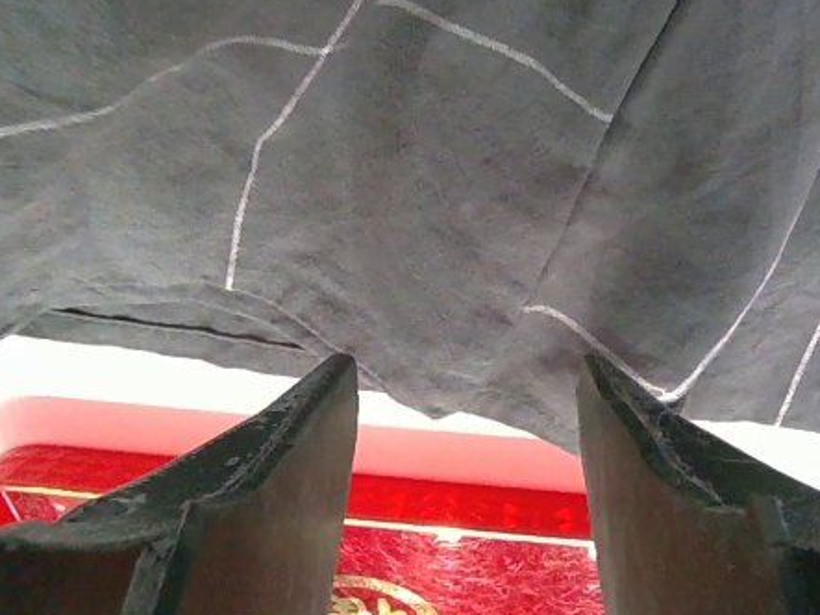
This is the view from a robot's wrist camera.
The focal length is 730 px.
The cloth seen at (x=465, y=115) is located 5.1 centimeters from the end effector's fingertips.
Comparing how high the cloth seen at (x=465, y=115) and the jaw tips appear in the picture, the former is higher.
